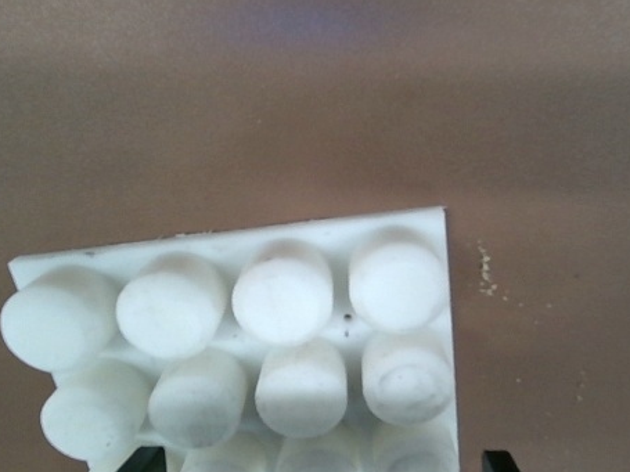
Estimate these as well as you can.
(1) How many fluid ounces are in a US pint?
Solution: There are 16 US fluid ounces in a US pint.
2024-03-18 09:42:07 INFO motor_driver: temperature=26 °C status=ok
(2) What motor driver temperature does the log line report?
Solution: 26 °C
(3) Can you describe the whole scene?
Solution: A white piece covered in rows of rounded cylinders sits on a plain brown surface, running off the bottom of the view. A few pale crumbs are scattered to its right, and dark tips, probably of a gripper, show at the bottom edge. The upper part of the view is mostly bare brown surface.
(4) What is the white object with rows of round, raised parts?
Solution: It looks like a white plate or block with rows of thick, rounded studs sticking up from it.
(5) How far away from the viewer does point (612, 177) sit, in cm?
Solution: Roughly 15.3 centimeters from the viewpoint.
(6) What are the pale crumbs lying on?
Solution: The pale crumbs are lying on the brown surface, to the right of the white object.
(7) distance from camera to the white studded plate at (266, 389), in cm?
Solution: It's roughly 16.0 centimeters from the lens.
